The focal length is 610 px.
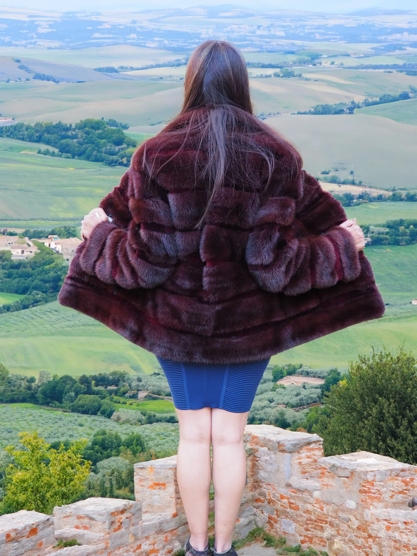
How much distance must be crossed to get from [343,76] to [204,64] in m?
39.0

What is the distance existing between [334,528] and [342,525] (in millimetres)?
45

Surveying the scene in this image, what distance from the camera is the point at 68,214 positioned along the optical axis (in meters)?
36.1

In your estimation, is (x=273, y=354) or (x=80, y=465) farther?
(x=80, y=465)

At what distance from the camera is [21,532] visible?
2371mm

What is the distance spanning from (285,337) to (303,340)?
65 mm

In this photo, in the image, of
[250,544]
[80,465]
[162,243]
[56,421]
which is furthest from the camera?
[56,421]

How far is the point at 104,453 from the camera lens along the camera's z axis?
2317cm

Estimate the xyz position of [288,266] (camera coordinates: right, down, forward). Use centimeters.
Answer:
(26, -4, 194)

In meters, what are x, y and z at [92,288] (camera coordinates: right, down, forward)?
(-0.41, 0.04, 2.14)

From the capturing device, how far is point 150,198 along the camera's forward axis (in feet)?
6.28

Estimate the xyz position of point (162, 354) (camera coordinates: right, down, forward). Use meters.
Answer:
(-0.15, 0.25, 1.98)

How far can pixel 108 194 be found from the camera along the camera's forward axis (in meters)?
2.17

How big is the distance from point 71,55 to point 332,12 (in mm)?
14624

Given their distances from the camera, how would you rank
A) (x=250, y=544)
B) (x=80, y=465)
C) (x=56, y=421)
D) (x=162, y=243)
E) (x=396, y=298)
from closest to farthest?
(x=162, y=243), (x=250, y=544), (x=80, y=465), (x=56, y=421), (x=396, y=298)

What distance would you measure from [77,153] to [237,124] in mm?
38591

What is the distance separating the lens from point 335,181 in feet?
116

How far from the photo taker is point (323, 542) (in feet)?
9.58

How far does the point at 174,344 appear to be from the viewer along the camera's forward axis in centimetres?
195

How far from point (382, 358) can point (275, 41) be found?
1910cm

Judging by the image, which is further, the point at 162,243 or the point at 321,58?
the point at 321,58

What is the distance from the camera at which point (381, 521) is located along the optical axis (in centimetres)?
270

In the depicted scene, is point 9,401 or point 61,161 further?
point 61,161
